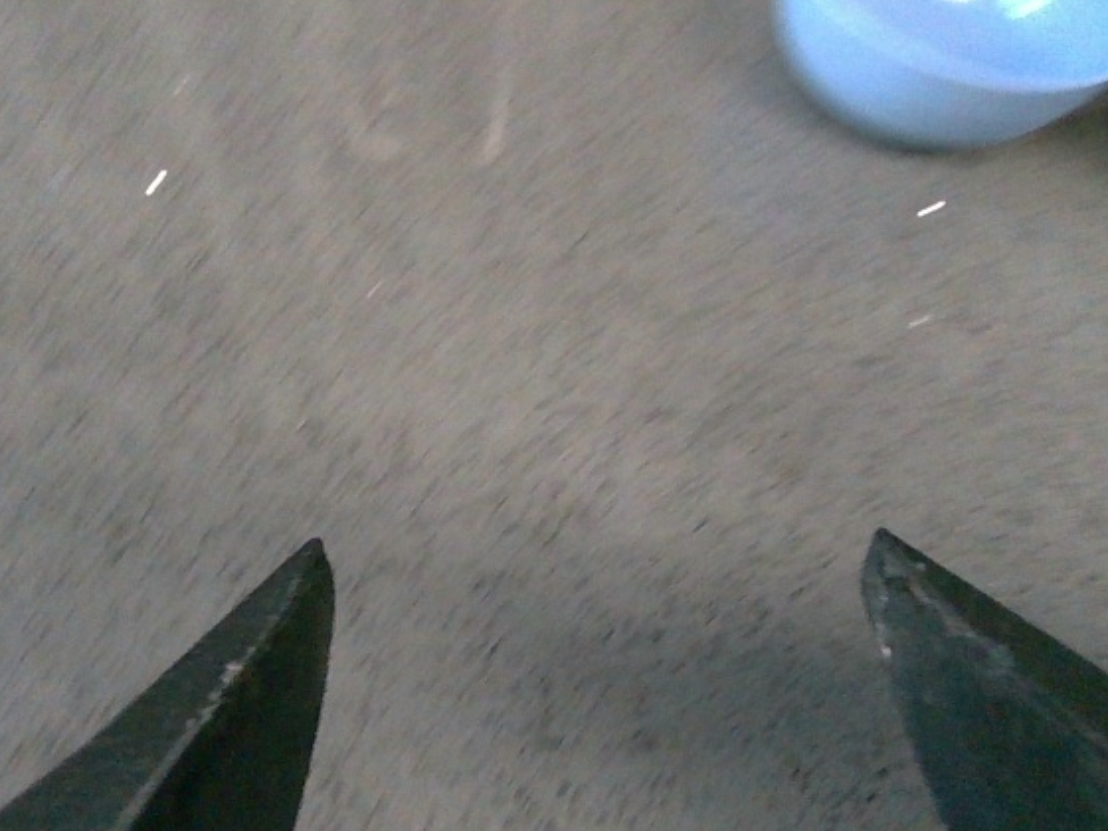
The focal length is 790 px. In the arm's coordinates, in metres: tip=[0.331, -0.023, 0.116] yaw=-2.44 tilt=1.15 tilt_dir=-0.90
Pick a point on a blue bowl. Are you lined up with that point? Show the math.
Blue bowl: at (948, 28)
Going straight down, the gripper lands at: (491, 752)
Offset right in the picture: about 0.185 m
Offset up in the picture: about 0.287 m
Picture right, in the arm's axes = (cos(yaw), sin(yaw)) = (cos(-2.44), sin(-2.44)) = (-0.764, -0.645)
Picture up, in the arm's axes = (-sin(yaw), cos(yaw)) = (0.645, -0.764)
Move = offset right * picture right + offset up * picture up = 0.185 * (-0.764, -0.645) + 0.287 * (0.645, -0.764) = (0.044, -0.339) m
New position = tip + move = (0.331, -0.023) + (0.044, -0.339) = (0.375, -0.362) m
Length of the move = sqrt(0.044^2 + (-0.339)^2) = 0.342 m
Lined up (within 0.02 m)? 0.342 >= 0.02, so no
